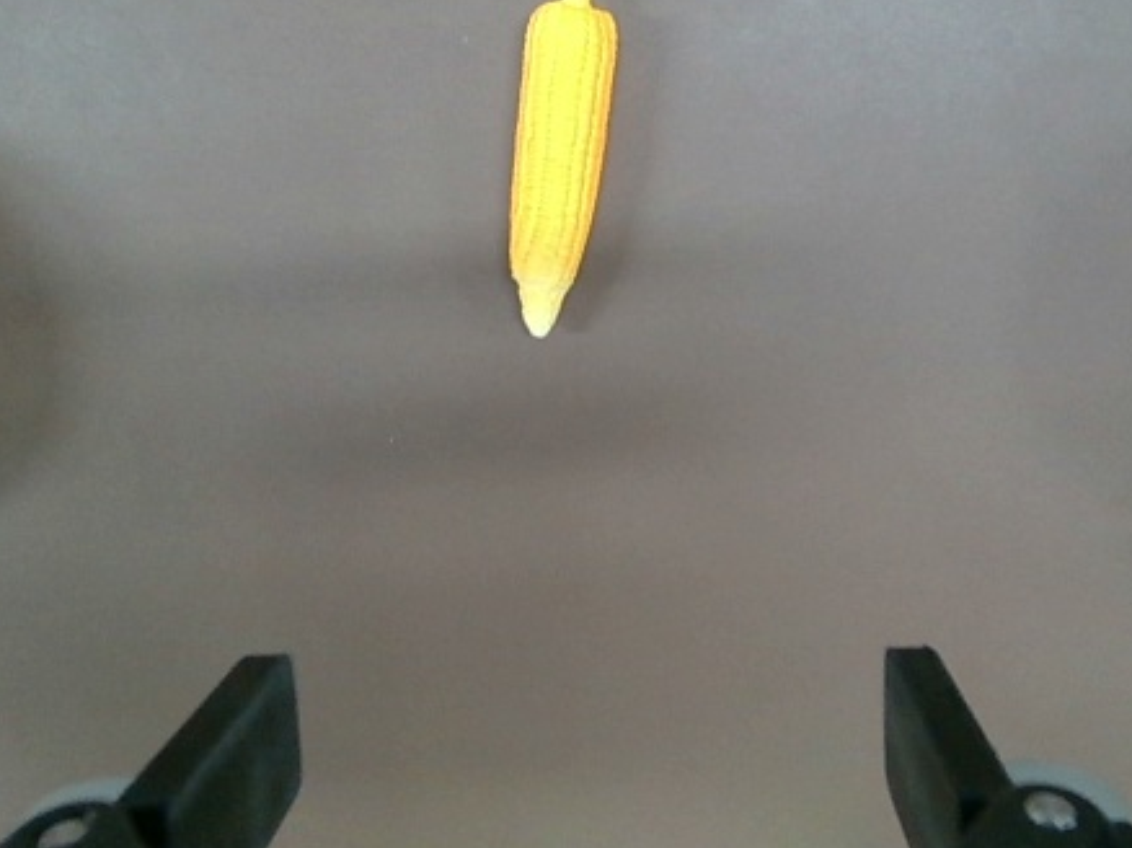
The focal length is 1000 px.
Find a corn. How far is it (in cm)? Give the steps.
Pixel: (569, 47)
Edge pixels: (518, 137), (603, 146)
Size in the image = √((603 - 518)² + (146 - 137)²) = 85 px
Physical size ≈ 4.5 cm
Distance = focal length × physical size / size in the image = 1000 × 4.5 / 85 = 52.9 cm
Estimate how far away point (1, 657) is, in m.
0.657
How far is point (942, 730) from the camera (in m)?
0.125
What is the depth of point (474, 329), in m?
0.592
